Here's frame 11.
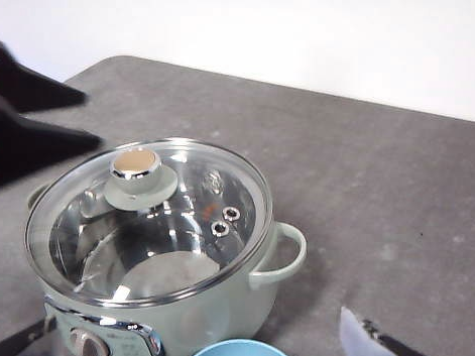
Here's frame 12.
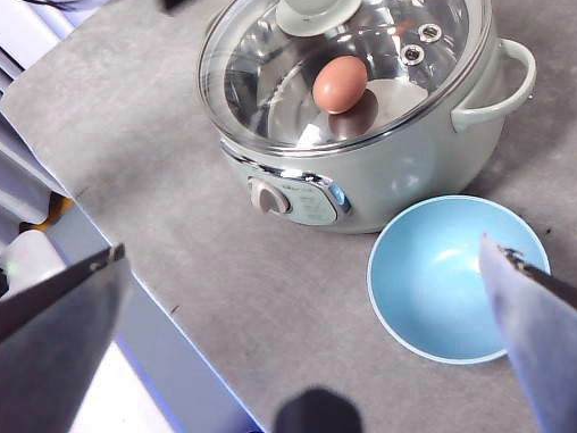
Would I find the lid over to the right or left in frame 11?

Left.

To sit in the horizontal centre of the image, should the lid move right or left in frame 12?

Left.

